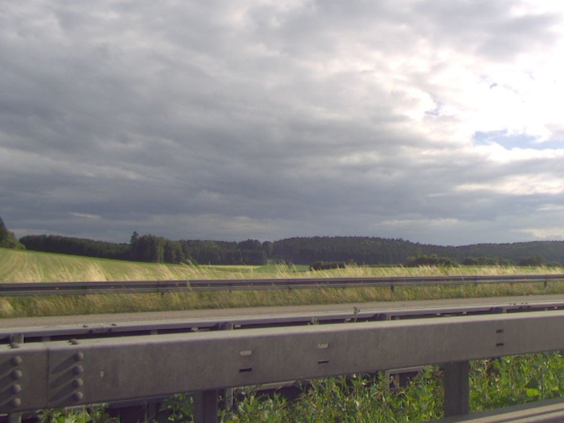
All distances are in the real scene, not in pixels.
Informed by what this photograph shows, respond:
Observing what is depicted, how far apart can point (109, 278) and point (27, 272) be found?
85.2 inches

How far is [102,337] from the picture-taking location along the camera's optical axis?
10.0 metres

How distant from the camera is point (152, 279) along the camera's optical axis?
15795 millimetres

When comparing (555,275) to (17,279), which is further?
(555,275)

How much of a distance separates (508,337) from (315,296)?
7.86m

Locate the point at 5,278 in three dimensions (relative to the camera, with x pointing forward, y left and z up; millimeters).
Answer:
(15350, 7093, -1668)

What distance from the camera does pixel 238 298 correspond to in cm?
1663

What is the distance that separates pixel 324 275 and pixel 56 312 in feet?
26.2

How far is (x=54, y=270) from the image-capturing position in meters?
15.2

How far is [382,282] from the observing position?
19833mm

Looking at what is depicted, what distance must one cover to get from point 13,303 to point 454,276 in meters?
14.5

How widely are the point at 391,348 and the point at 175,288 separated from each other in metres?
8.32

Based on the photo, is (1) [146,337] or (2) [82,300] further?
(2) [82,300]

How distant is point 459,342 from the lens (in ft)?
32.8

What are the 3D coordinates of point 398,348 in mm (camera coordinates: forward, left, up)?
(9514, -1926, -2165)

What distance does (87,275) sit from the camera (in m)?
16.0

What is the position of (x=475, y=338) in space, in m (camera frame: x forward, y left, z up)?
(10.52, -3.54, -2.22)

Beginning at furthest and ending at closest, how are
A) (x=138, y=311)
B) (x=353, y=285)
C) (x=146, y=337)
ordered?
(x=353, y=285) > (x=138, y=311) > (x=146, y=337)

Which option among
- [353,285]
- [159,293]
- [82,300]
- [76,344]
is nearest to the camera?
[76,344]

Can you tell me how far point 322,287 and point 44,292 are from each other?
26.5 ft

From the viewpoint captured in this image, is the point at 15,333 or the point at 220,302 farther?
the point at 220,302

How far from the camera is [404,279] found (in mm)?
19932

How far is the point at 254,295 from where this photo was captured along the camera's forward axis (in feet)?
56.6
